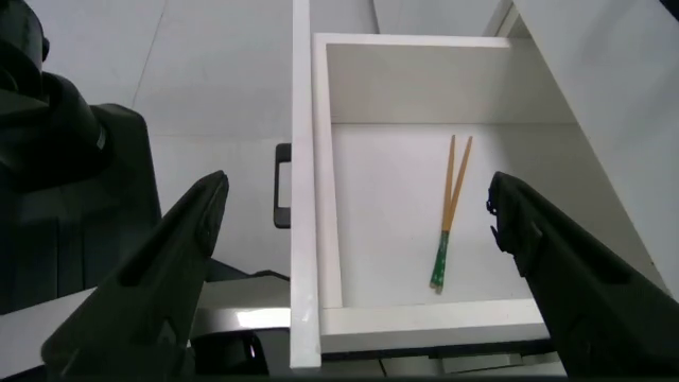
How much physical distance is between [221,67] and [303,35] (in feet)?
2.761

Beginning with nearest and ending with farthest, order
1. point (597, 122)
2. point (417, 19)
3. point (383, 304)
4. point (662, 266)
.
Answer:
point (662, 266), point (597, 122), point (383, 304), point (417, 19)

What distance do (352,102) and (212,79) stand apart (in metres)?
0.737

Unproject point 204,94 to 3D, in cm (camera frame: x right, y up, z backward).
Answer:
(-38.8, 28.7, -102.0)

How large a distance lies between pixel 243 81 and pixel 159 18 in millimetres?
451

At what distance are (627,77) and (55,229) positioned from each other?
1.592ft

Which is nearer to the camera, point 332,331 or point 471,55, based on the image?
point 332,331

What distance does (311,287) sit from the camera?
21.7cm

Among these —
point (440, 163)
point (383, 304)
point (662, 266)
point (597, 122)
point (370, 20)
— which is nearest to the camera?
point (662, 266)

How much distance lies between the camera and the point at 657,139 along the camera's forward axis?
224 millimetres

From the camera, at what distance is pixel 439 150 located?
0.484 metres

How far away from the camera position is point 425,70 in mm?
430

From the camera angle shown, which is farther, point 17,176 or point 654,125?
point 17,176

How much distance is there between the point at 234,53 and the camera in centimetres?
110.1

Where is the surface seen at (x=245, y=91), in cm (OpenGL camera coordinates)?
(-26.4, 29.5, -101.7)

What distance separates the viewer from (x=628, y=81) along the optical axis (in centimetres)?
24.3

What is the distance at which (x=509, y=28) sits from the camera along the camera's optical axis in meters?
0.405

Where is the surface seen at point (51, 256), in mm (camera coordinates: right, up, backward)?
(-252, -57, -305)

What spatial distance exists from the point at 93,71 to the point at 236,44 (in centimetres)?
43.9

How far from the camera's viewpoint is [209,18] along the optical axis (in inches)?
47.33

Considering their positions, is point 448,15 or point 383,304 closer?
point 383,304

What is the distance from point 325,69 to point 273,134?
0.586 metres

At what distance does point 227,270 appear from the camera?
55.4 centimetres
